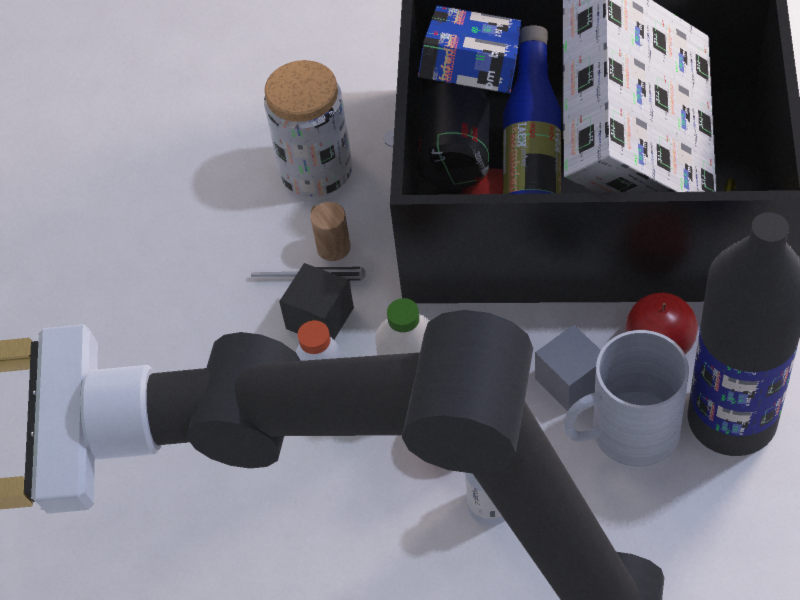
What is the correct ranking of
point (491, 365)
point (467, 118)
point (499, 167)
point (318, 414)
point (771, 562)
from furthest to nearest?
point (499, 167)
point (467, 118)
point (771, 562)
point (318, 414)
point (491, 365)

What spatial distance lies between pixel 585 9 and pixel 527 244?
0.243m

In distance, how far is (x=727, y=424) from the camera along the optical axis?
1474 millimetres

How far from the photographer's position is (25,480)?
1167 millimetres

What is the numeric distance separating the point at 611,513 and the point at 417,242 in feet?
1.067

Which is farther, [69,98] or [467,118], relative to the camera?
[69,98]

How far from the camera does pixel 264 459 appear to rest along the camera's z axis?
118.1 centimetres

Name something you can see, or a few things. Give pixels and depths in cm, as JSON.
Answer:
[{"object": "bottle", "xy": [532, 123], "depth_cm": 160.7}, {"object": "mug", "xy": [635, 381], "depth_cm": 154.8}]

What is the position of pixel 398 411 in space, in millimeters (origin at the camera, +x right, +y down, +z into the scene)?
(-1, 72, 1010)

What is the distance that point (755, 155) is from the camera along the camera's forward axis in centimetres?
172.2

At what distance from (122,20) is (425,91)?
0.458m

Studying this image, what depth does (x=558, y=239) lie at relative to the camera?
1545mm

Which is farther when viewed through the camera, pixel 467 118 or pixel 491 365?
pixel 467 118

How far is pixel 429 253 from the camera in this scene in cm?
157.3

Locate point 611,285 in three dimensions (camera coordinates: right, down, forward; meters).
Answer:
(0.216, -0.015, 1.606)

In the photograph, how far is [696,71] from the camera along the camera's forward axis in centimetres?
162.2

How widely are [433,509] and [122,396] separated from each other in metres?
0.440

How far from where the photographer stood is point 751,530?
1.475 m
